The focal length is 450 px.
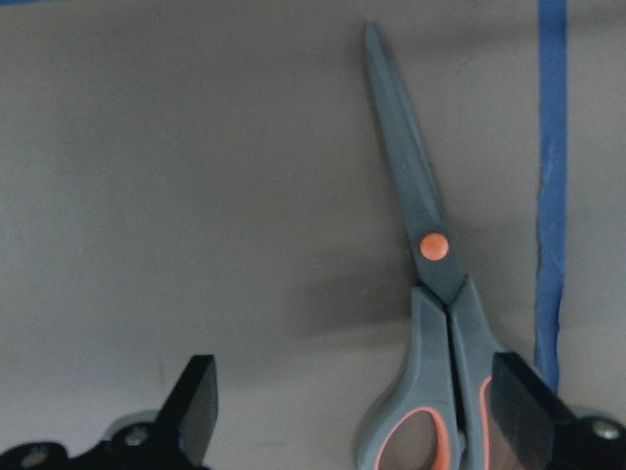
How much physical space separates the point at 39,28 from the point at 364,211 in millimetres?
129

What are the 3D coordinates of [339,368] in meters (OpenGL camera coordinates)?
(0.009, -0.054, -0.180)

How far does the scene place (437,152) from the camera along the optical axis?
0.540 feet

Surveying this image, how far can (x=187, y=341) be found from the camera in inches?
6.94

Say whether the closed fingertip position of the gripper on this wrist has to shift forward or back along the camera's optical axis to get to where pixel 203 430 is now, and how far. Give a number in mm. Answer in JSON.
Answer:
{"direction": "back", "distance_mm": 27}

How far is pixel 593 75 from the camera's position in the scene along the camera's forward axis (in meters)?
0.16

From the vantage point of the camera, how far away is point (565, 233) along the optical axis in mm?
171

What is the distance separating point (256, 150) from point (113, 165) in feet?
0.17

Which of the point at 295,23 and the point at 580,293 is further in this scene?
the point at 580,293

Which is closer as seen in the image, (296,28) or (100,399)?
(296,28)

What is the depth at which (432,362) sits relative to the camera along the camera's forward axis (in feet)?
0.56

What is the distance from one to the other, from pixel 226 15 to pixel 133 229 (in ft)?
0.27

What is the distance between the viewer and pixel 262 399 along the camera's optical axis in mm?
181

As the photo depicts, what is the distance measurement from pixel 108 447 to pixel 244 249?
84mm

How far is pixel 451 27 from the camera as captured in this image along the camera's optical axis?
15.7cm

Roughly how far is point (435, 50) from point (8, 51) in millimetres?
148

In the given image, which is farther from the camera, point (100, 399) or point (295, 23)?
point (100, 399)

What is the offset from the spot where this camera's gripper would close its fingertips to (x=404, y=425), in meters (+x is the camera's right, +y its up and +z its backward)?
(0.023, -0.019, -0.023)

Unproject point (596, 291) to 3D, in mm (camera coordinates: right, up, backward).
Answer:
(109, -22, -176)

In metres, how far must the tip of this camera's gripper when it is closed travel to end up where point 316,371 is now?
0.02

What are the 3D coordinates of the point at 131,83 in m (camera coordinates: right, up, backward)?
(-0.065, 0.052, -0.158)

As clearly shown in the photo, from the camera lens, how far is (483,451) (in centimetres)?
17.7

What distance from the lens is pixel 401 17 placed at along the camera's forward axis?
6.15 inches

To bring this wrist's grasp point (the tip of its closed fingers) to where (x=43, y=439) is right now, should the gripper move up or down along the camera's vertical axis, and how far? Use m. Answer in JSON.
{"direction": "down", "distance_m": 0.025}

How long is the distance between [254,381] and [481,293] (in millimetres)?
96
